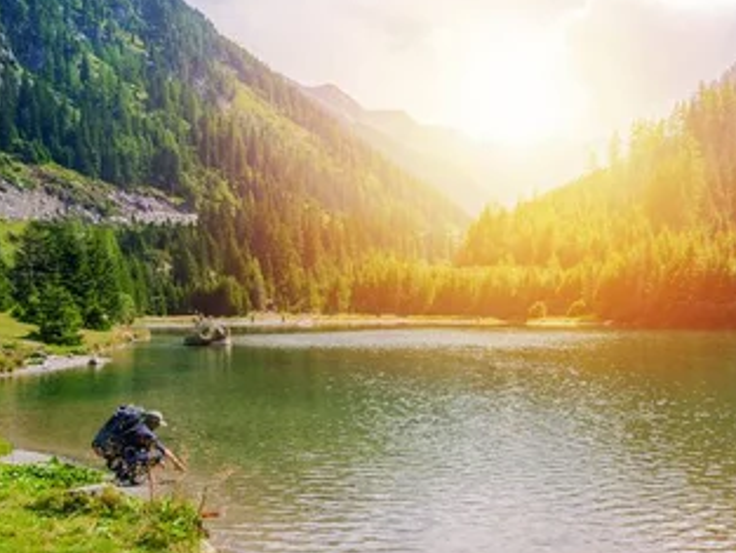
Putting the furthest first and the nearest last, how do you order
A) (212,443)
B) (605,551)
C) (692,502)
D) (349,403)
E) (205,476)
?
(349,403) > (212,443) > (205,476) > (692,502) > (605,551)

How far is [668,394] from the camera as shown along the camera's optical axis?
200 ft

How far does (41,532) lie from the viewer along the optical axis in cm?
2181

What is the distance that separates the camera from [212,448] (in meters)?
43.3

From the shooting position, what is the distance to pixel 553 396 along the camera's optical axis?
62.6 meters

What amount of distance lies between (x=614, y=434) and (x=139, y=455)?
2677cm

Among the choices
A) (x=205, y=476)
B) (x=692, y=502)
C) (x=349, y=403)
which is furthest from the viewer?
(x=349, y=403)

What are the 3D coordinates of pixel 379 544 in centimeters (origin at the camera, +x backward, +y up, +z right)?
(-2595, -896, 43)

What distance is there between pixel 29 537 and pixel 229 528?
821 cm

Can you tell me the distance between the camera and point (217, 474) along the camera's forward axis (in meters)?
36.5

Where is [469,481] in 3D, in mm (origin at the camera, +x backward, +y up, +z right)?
(-35092, -9329, 4618)

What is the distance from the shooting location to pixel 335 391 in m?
68.5

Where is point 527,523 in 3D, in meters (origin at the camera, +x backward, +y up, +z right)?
(-28.14, -9.12, 5.90)

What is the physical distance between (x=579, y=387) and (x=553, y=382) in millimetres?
4452

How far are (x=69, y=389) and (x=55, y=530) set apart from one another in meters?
49.1

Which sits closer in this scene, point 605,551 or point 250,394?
point 605,551

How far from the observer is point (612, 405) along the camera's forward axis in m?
56.0

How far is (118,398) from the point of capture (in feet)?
207

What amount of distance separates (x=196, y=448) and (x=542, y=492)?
1960cm

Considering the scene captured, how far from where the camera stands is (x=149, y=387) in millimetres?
72495

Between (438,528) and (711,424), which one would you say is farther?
(711,424)

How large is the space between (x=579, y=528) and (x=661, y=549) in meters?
3.44
